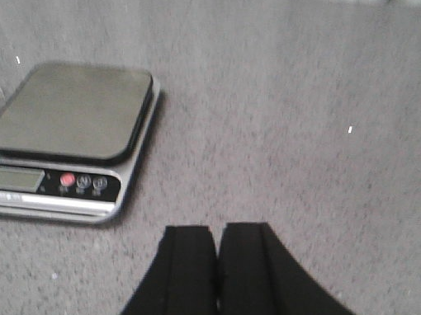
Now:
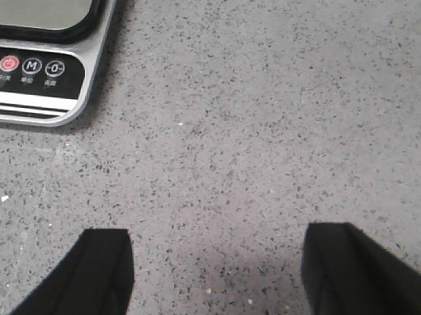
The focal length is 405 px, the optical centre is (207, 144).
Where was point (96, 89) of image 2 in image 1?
[126, 199]
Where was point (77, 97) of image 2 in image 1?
[114, 203]
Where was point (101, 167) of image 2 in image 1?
[127, 254]
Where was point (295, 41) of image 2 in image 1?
[270, 167]
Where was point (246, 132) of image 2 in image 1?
hidden
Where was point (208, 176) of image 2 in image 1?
hidden
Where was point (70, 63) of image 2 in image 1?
[111, 180]
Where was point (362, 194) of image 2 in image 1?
[322, 275]
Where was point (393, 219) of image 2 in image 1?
[346, 294]
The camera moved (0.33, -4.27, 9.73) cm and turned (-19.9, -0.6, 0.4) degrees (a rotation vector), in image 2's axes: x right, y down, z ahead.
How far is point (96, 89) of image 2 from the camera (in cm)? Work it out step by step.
In image 1: (126, 199)
Lens distortion: small
Without the rotation = (126, 199) rotated by (19.9, 0.6, -0.4) degrees = (129, 57)
Disparity in x = 129 - 96 = 33 px
Pixels from centre = 129 - 207 = -78 px
Depth = (focal length · move right - pixels from centre · move ahead) / disparity = (405 · 0.33 - (-78) · 9.73) / 33 = (133.65 - (-758.94)) / 33 = 892.59 / 33 = 27.0 cm
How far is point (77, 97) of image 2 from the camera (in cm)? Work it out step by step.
In image 1: (114, 203)
Lens distortion: small
Without the rotation = (114, 203) rotated by (19.9, 0.6, -0.4) degrees = (118, 61)
Disparity in x = 118 - 77 = 41 px
Pixels from centre = 118 - 207 = -89 px
Depth = (focal length · move right - pixels from centre · move ahead) / disparity = (405 · 0.33 - (-89) · 9.73) / 41 = (133.65 - (-865.97)) / 41 = 999.62 / 41 = 24.4 cm
